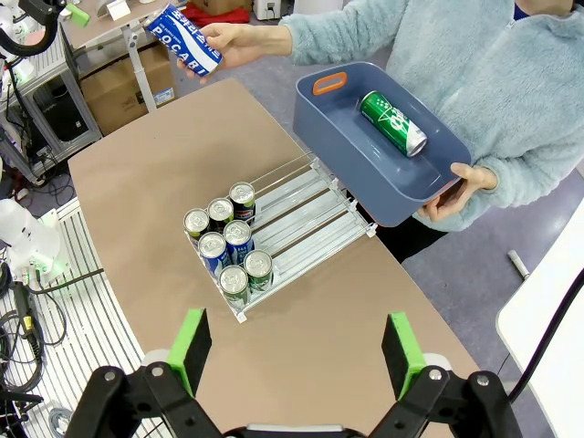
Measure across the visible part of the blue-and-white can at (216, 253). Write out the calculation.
Real size ≈ 4.9 cm
Edge pixels: (202, 258), (227, 250)
Size in pixels = √((227 − 202)² + (258 − 250)²) = 26 px
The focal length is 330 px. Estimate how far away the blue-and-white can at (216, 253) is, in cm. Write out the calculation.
Depth = focal length × real size ÷ size in pixels = 330 × 4.9 ÷ 26 = 62.2 cm
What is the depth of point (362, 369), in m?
0.64
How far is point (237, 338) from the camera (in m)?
0.65
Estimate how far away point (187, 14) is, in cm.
248.4
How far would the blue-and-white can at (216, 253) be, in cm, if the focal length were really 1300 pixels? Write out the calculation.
Depth = focal length × real size ÷ size in pixels = 1300 × 4.9 ÷ 26 = 245.0 cm
